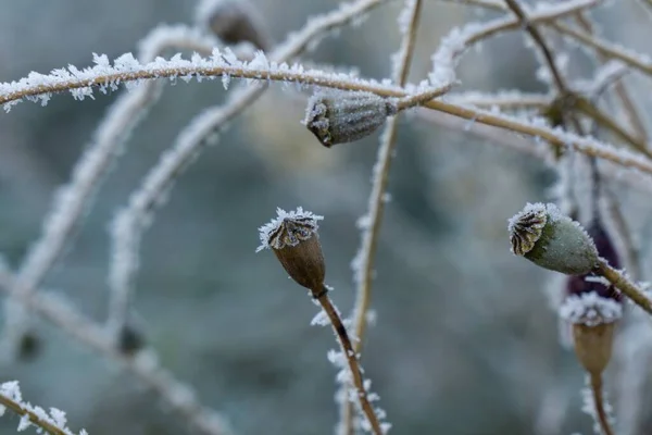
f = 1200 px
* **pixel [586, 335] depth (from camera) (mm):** 241
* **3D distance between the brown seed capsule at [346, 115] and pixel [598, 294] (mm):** 72
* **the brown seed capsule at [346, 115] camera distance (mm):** 206
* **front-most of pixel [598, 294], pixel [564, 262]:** pixel [564, 262]
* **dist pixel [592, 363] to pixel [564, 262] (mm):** 43
